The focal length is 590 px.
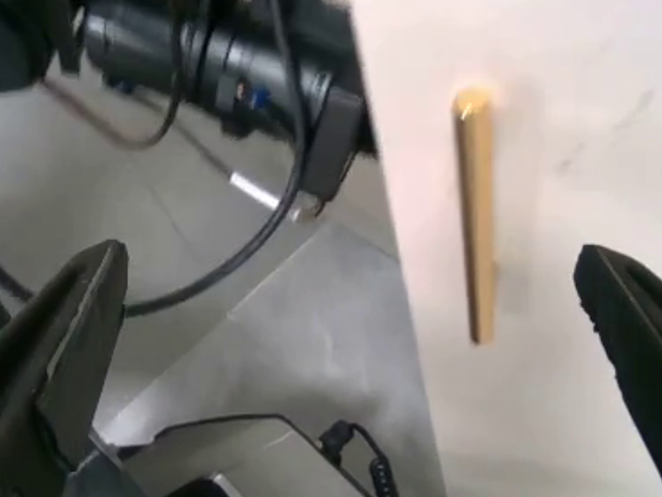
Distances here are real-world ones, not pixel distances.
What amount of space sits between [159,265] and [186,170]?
15.7 cm

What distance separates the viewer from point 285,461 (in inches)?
25.48

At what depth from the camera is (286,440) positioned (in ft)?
2.179

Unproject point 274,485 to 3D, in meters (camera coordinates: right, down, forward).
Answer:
(-0.062, 0.260, 0.631)

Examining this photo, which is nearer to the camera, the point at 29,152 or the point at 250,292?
the point at 29,152

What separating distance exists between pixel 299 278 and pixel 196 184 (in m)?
0.258

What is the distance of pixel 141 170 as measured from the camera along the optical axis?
0.791 meters

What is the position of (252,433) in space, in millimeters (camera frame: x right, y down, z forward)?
(-91, 215, 674)

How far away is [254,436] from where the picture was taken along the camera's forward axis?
67.1 centimetres

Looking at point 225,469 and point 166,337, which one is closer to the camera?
point 225,469

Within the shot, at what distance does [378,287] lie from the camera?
974 millimetres

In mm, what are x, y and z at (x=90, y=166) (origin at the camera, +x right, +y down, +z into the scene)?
(-304, -103, 737)

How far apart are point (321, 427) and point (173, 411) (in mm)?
255

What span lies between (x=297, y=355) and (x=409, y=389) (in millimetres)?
189

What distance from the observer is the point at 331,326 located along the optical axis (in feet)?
3.132

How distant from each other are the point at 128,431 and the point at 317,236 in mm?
462

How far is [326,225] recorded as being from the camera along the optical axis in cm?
106.9

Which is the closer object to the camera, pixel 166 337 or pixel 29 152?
pixel 29 152

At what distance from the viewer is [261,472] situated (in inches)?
25.22

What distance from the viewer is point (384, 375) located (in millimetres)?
885
